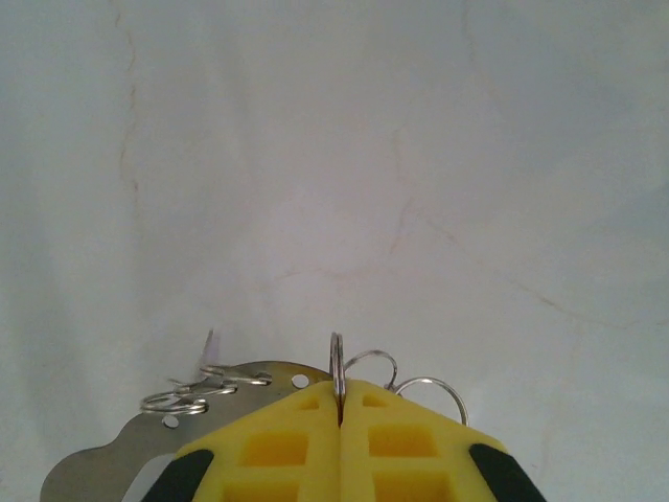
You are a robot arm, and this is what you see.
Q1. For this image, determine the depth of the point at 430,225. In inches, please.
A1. Looks like 10.3 inches.

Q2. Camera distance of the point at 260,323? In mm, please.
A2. 214 millimetres, roughly.

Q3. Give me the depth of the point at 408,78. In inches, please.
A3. Its depth is about 12.1 inches.

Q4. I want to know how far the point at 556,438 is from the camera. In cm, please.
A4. 22.9 centimetres from the camera.

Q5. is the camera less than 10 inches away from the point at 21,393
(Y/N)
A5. Y

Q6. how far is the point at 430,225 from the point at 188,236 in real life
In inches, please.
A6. I get 5.7 inches.

